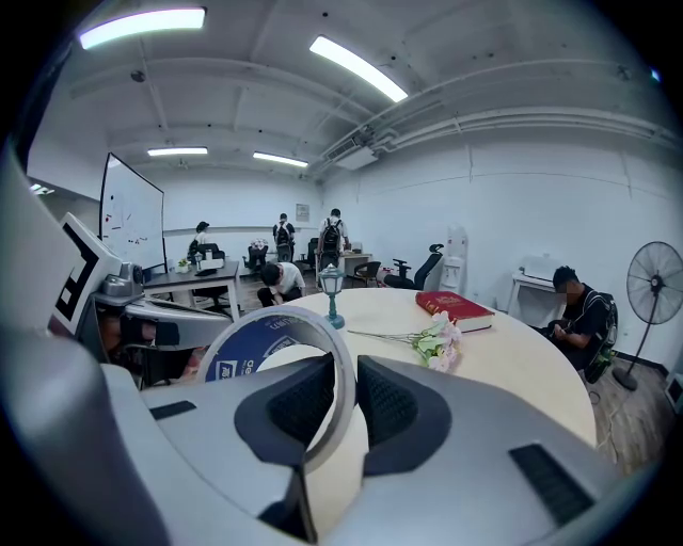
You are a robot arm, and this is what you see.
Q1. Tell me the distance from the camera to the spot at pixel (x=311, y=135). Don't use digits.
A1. Ten feet

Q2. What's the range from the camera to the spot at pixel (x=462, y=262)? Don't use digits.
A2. Seven feet

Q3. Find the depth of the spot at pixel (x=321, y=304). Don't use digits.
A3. Two feet

